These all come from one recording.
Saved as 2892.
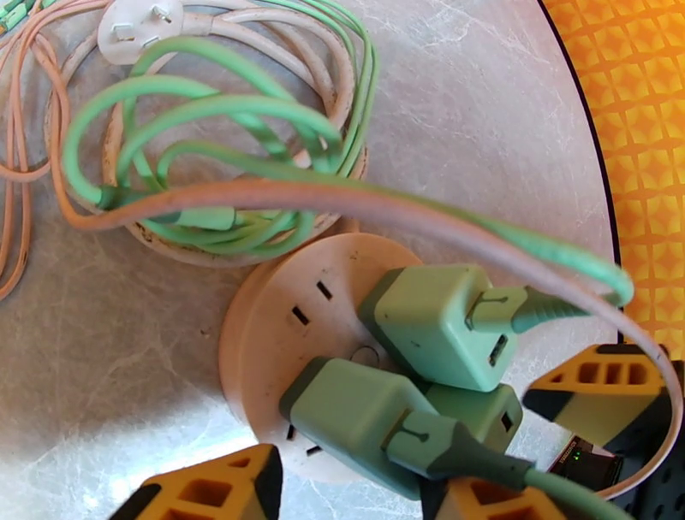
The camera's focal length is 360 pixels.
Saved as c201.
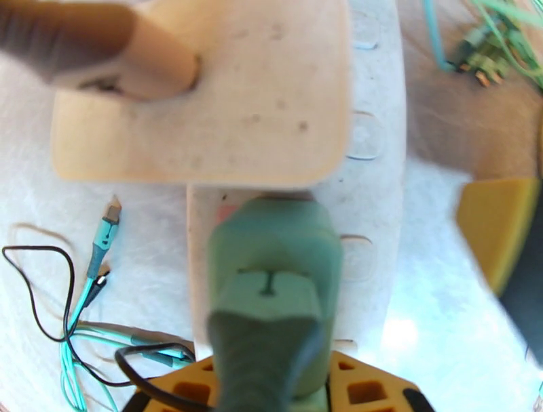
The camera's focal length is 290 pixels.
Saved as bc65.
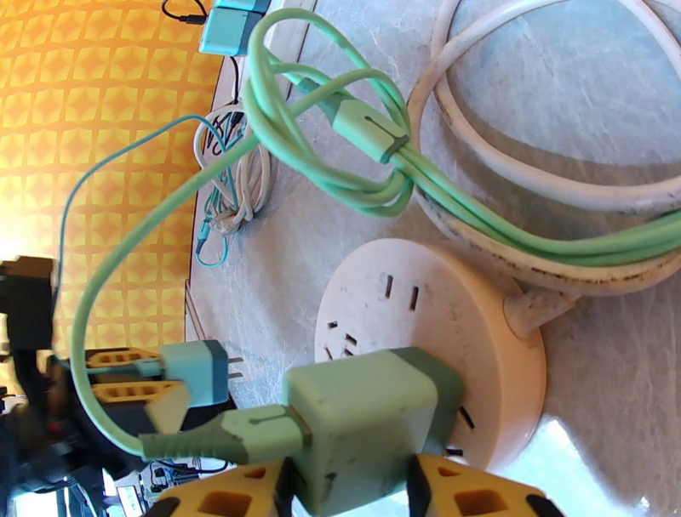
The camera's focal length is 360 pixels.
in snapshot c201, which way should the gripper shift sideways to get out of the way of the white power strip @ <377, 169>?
left
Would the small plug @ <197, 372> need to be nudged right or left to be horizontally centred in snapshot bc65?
right
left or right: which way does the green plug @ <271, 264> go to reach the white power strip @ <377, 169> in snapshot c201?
right
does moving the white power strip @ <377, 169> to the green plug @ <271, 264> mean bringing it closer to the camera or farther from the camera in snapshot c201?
closer
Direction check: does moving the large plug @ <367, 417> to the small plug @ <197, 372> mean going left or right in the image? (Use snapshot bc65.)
left
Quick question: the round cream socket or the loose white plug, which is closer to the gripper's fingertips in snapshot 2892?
the round cream socket
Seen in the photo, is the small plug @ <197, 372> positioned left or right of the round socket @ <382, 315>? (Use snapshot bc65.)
left
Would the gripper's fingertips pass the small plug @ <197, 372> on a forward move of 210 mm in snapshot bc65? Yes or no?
yes
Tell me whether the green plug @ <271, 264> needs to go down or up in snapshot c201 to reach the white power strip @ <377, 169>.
up
